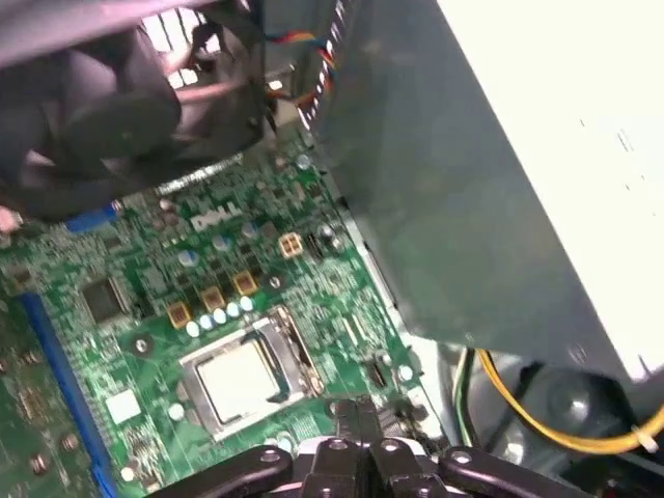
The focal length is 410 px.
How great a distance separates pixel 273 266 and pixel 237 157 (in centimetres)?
6.4

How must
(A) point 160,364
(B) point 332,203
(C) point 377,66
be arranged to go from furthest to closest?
1. (B) point 332,203
2. (A) point 160,364
3. (C) point 377,66

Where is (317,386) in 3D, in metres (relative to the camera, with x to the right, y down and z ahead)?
(-0.008, 0.071, 0.218)

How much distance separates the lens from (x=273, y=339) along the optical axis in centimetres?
21.6

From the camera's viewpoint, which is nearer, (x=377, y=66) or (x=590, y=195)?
(x=590, y=195)

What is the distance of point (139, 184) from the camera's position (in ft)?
0.563

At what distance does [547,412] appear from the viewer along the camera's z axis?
0.818 feet

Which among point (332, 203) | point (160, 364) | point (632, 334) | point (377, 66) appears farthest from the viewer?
point (332, 203)

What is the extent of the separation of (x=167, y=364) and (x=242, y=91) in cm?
14.1

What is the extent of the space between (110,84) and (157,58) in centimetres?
2.3

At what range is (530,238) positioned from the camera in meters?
0.106

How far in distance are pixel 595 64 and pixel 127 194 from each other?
16.9 cm

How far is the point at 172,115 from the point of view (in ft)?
0.432

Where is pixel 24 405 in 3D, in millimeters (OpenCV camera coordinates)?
(-122, 60, 161)

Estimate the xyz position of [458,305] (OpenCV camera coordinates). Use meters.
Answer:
(0.051, 0.021, 0.166)

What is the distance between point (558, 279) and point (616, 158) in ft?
0.110

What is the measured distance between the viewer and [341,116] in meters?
0.193

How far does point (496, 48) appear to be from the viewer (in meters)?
0.101

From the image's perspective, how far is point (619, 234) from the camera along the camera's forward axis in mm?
99

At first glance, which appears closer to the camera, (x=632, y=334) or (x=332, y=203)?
(x=632, y=334)

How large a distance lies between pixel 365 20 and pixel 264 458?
0.135 meters

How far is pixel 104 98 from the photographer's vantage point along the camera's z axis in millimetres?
112

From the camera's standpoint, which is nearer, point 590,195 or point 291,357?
point 590,195
